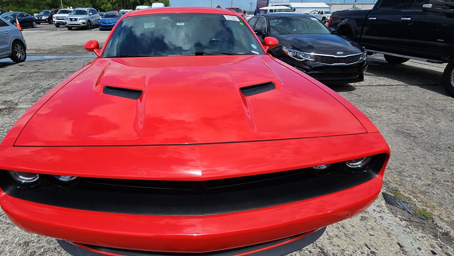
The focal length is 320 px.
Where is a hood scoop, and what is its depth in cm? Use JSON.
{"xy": [122, 92], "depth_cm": 194.6}
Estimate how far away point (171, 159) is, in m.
1.410
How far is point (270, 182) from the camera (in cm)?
161.6
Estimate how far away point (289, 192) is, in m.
1.559
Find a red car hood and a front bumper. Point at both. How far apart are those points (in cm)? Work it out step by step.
Red car hood: pixel (185, 106), depth ≈ 172.2 cm
Front bumper: pixel (187, 225), depth ≈ 140.5 cm
Offset across the image ≈ 54.2 cm
Depth offset = 172.2 - 140.5 = 31.7 cm
Distance = sqrt(offset across the image^2 + depth offset^2) = sqrt(54.2^2 + 31.7^2) = 62.8 cm
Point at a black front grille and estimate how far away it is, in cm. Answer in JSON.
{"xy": [190, 193], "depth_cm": 152.3}
